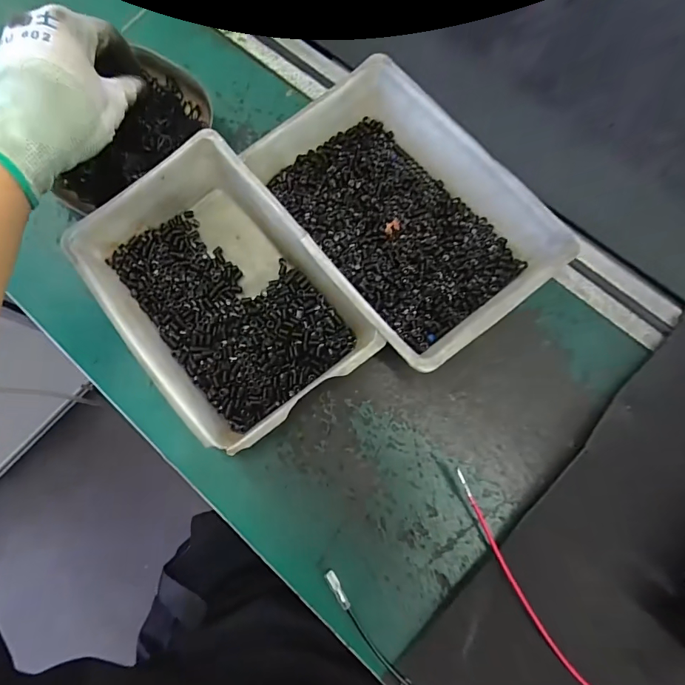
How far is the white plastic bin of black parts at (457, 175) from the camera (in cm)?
31.8
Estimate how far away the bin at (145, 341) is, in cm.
31.4
